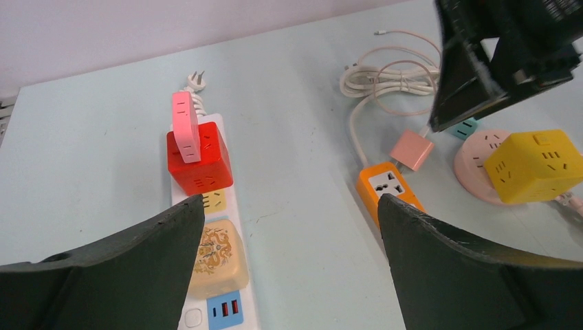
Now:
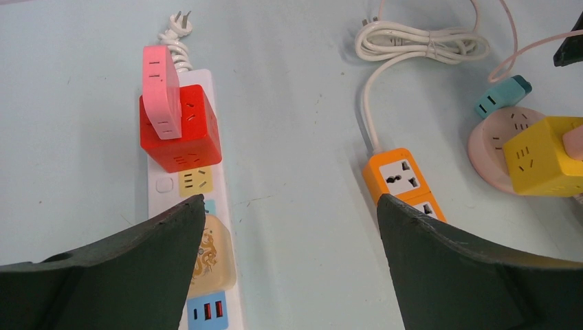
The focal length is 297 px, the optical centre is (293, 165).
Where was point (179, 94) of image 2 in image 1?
[198, 129]
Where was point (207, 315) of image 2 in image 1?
[224, 312]
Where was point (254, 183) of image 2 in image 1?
[261, 203]
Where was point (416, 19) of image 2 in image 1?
[390, 63]
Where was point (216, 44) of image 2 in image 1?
[225, 95]
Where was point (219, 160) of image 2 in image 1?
[231, 183]
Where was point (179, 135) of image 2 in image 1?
[199, 159]
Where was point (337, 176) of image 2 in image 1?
[333, 192]
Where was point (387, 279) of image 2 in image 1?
[384, 277]
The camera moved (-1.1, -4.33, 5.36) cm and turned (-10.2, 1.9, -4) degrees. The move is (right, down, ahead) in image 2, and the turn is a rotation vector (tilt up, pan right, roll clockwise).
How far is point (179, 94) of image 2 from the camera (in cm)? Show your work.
Match in image 1: (198, 129)
Lens distortion: small
Corrected for the turn = (198, 129) rotated by (10.2, -1.9, 4) degrees = (188, 65)
Shift in y = 65 - 94 = -29 px
Pixels from centre = 65 - 165 = -100 px
Depth = (focal length × move down - pixels from centre × move ahead) / shift = (297 × (-4.33) - (-100) × 5.36) / (-29) = (-1286.01 - (-536)) / (-29) = -750.01 / (-29) = 25.9 cm
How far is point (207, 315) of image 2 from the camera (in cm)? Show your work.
Match in image 1: (224, 312)
Lens distortion: small
Corrected for the turn = (224, 312) rotated by (10.2, -1.9, 4) degrees = (211, 247)
Shift in y = 247 - 315 = -68 px
Pixels from centre = 247 - 165 = 82 px
Depth = (focal length × move down - pixels from centre × move ahead) / shift = (297 × (-4.33) - 82 × 5.36) / (-68) = (-1286.01 - 439.52) / (-68) = -1725.53 / (-68) = 25.4 cm
